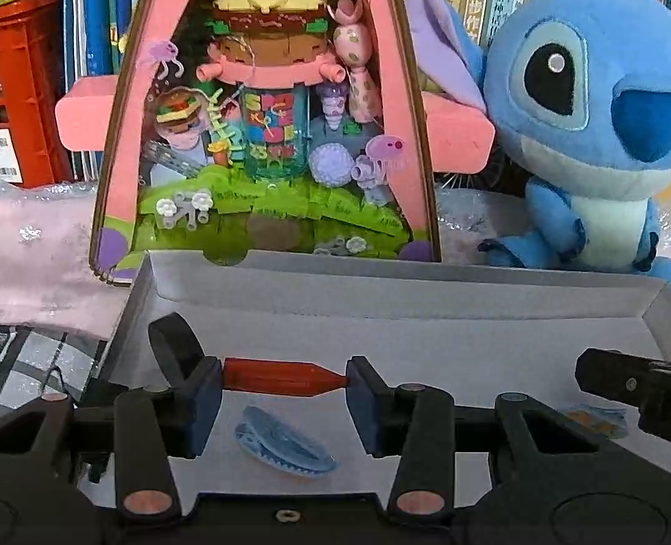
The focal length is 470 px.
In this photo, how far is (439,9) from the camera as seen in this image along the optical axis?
215 millimetres

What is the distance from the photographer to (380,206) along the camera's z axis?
218 millimetres

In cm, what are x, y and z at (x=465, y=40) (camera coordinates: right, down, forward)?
(7.4, -12.5, 22.4)

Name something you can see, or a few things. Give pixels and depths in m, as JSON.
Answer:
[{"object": "shallow white box", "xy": [415, 300], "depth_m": 0.219}, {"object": "blue plush toy", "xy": [602, 113], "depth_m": 0.181}, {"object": "pink triangular toy display", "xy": [266, 101], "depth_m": 0.189}, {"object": "blue hair clip", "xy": [284, 443], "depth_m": 0.160}]

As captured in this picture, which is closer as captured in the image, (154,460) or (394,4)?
(154,460)

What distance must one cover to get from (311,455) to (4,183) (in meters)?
0.28

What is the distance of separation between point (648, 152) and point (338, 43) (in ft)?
0.52

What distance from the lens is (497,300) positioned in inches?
8.81

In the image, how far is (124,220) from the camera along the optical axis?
8.06 inches

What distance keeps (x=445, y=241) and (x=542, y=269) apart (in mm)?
63

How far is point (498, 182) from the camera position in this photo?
330 millimetres

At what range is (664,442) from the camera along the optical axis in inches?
7.20

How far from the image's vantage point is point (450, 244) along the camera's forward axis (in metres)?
0.28

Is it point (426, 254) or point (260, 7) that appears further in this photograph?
point (426, 254)

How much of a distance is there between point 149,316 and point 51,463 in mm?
141

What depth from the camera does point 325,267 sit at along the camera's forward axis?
0.21m

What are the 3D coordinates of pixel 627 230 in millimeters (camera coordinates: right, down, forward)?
(175, -23, 236)

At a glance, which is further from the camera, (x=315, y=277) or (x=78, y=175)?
(x=78, y=175)
